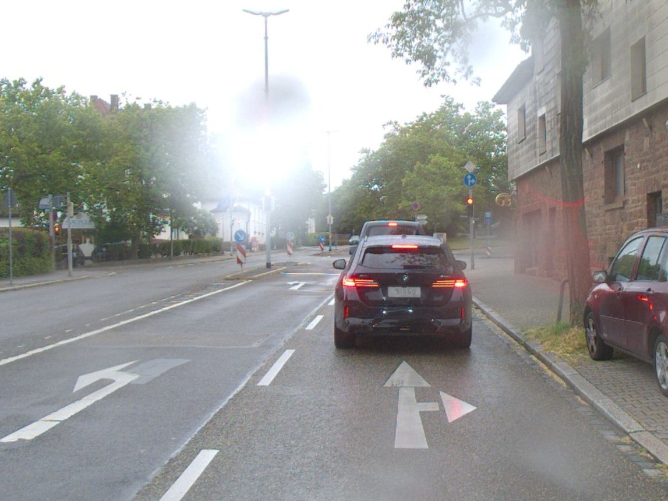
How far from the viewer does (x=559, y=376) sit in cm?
1025

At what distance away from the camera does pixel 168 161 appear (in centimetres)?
6523

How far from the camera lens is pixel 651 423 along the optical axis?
7.41 m

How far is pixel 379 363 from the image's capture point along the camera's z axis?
12225mm

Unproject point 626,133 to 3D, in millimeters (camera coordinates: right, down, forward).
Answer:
(6424, -2447, 20216)

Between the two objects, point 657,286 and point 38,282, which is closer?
point 657,286

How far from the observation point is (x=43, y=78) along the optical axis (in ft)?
214

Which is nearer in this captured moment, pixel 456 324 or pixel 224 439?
pixel 224 439

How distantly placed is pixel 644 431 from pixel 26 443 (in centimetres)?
489

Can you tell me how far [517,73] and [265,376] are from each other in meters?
21.4

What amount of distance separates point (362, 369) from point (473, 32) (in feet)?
24.2

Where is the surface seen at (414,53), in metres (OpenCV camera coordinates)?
(1.28, -2.97, 14.78)

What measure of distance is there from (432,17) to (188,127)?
52.2 meters

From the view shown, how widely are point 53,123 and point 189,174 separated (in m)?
9.15

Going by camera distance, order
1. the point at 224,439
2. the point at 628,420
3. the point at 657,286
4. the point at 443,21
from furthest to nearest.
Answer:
the point at 443,21 > the point at 657,286 > the point at 628,420 > the point at 224,439

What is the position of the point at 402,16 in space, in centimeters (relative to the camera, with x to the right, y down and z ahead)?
(105, -343, 1436)

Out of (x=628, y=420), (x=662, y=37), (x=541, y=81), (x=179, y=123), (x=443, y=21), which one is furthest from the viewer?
(x=179, y=123)

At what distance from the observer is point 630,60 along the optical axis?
18843 millimetres

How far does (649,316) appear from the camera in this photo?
8254mm

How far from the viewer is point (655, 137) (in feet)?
59.8

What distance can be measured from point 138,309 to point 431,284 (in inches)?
344

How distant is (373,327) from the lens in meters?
12.1

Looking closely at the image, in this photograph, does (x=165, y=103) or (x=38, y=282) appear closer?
(x=38, y=282)
